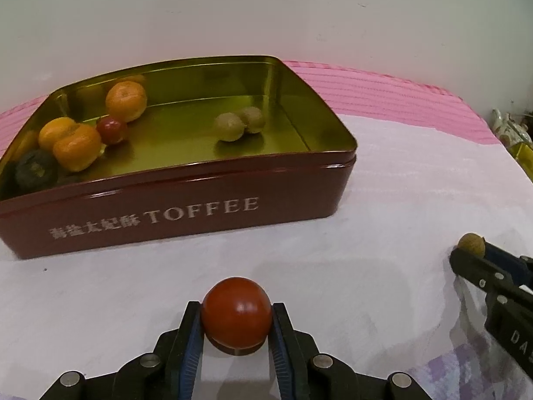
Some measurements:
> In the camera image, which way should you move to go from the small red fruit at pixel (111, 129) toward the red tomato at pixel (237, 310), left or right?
right
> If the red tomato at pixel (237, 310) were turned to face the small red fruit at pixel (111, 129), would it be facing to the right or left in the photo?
left
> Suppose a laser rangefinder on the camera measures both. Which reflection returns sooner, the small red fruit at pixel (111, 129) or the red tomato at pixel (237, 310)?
the red tomato
